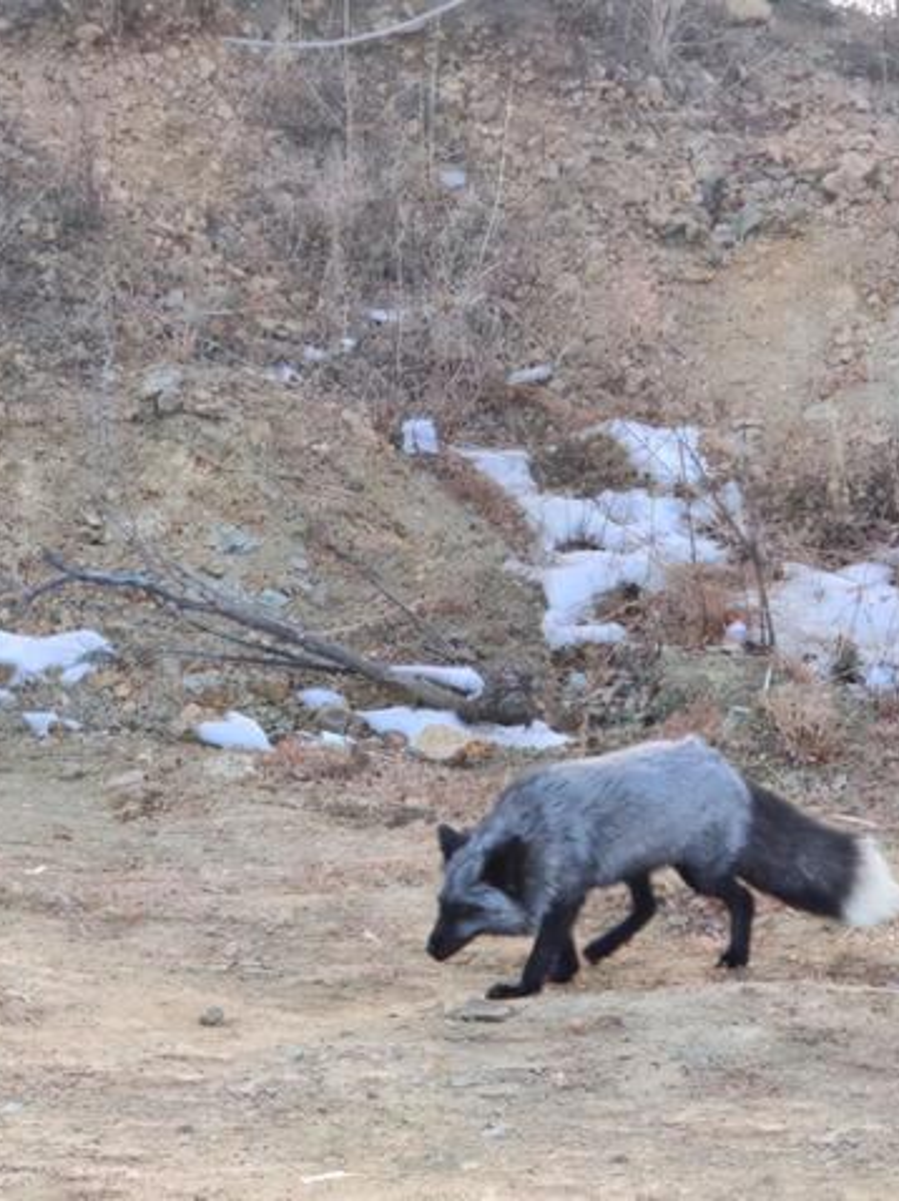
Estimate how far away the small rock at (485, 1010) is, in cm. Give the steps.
Edge pixels: (447, 1010), (516, 1010)
Physical span ≈ 23.6 cm
Span in the image = 516 − 447 = 69 px
Focal length ≈ 2170 px
Distance from the camera = focal length × physical span / span in the image = 2170 × 23.6 / 69 = 742.2 cm
